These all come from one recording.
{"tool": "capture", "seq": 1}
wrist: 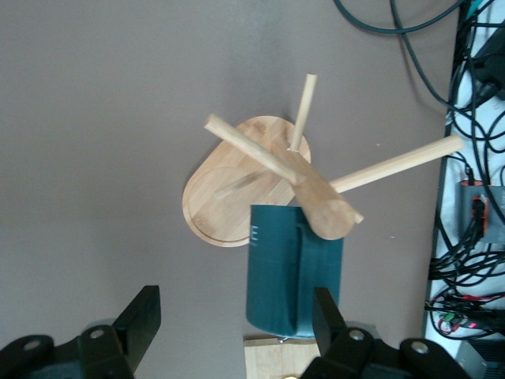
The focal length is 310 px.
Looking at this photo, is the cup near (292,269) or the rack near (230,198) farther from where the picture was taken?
rack
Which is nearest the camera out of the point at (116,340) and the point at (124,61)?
point at (116,340)
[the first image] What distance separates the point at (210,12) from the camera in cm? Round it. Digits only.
39
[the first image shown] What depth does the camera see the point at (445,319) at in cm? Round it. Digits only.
54
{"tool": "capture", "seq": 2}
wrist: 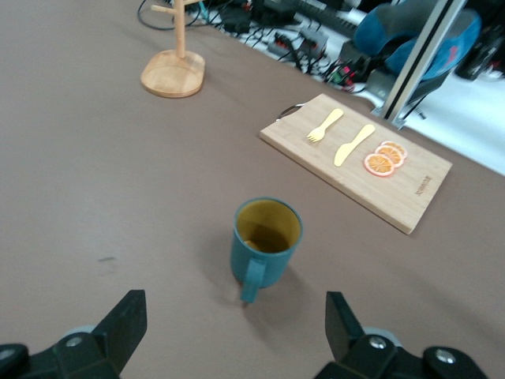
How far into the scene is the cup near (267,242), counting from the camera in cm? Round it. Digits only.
44
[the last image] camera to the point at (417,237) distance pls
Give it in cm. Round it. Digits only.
51
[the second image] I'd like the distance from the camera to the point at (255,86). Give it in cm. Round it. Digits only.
75
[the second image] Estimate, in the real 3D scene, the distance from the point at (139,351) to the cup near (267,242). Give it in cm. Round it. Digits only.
21
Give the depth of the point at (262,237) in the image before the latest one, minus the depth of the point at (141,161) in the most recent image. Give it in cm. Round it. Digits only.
-30
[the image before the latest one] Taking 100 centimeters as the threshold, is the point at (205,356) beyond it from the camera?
no
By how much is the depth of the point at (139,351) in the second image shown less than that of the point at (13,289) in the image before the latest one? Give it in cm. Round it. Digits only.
16
